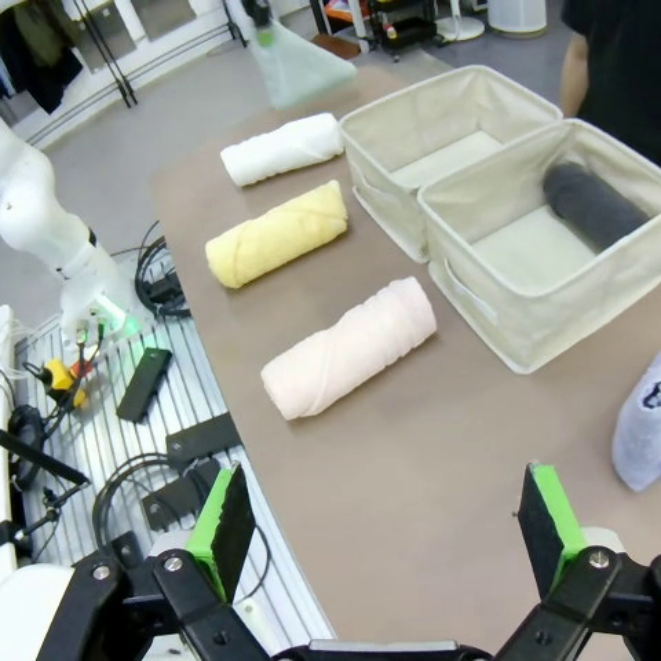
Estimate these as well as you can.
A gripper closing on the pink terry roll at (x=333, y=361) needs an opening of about 7.3cm.
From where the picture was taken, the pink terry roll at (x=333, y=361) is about 56.6cm away.
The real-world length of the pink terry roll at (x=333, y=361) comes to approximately 21.4cm.
